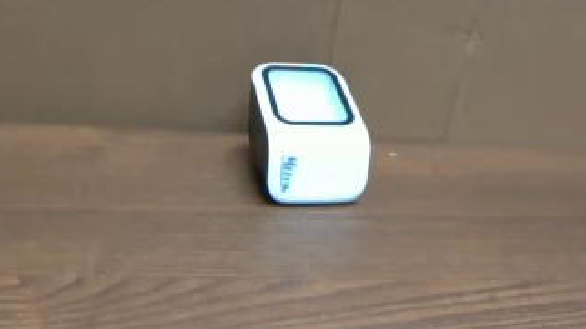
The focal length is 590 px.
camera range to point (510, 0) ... 0.621 m.
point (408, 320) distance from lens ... 0.388 m.
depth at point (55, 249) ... 0.404 m.
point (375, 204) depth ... 0.525 m.
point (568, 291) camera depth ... 0.443 m.
